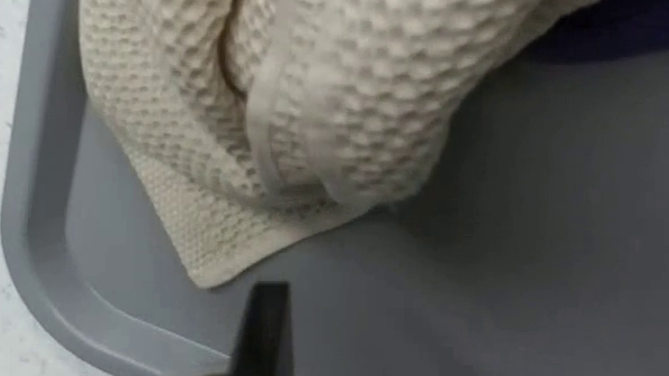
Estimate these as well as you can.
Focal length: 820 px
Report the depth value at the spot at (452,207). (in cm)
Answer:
29.6 centimeters.
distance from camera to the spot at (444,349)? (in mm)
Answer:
317 millimeters.
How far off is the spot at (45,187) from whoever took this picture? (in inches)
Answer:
12.7 inches.
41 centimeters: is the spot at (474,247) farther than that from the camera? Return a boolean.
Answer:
False
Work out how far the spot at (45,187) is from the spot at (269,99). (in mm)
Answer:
171 millimeters.
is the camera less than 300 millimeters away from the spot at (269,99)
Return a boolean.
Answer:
True
